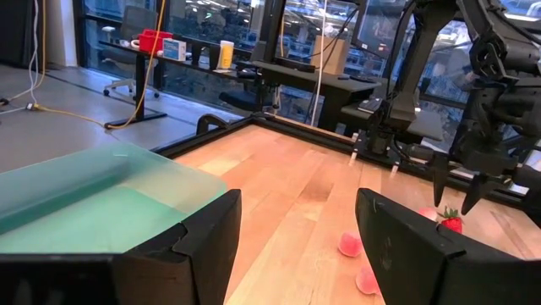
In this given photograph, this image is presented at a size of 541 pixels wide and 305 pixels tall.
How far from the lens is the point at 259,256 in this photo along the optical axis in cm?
33.2

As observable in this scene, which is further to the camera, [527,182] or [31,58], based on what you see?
[31,58]

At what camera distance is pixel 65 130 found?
96.23 inches

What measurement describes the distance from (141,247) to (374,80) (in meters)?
1.443

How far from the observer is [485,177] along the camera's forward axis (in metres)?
0.437

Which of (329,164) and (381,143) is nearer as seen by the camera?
(329,164)

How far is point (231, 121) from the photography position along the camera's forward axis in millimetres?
747

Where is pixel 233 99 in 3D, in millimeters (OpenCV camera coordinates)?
(-437, -624, 3047)

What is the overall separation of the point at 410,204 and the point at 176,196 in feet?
1.465

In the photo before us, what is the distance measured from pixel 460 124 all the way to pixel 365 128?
0.556 meters

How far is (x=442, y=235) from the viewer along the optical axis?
6.9cm

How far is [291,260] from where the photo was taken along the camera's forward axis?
337 mm

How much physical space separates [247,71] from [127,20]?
7.930 ft

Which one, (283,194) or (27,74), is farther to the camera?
(27,74)

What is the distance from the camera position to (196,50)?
95.22 inches

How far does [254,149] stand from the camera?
64.6cm

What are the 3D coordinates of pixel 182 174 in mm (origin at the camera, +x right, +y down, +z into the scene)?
(-122, 26, 368)
